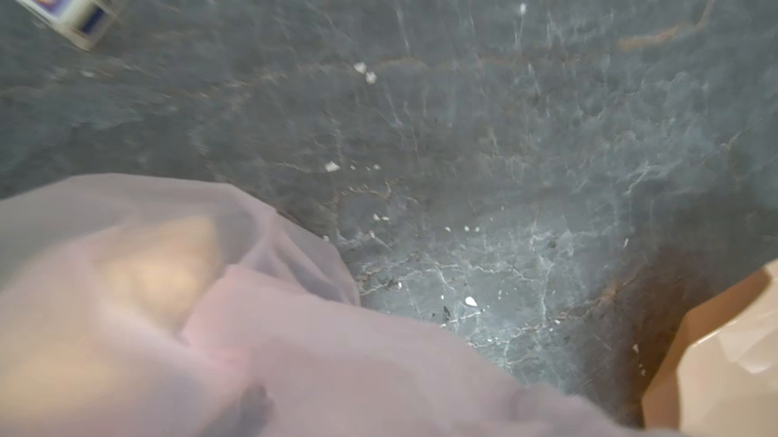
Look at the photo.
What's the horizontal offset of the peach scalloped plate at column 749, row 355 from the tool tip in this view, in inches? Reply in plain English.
The left/right displacement of the peach scalloped plate at column 749, row 355 relative to the tool tip is 12.8 in to the right.

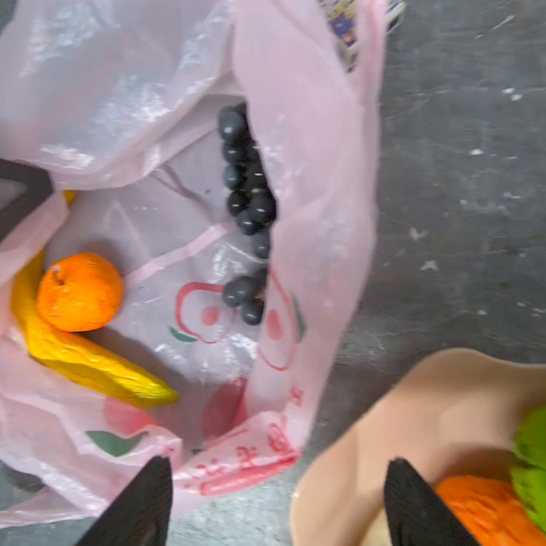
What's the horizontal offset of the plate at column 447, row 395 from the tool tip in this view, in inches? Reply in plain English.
The left/right displacement of the plate at column 447, row 395 relative to the tool tip is 3.9 in to the right.

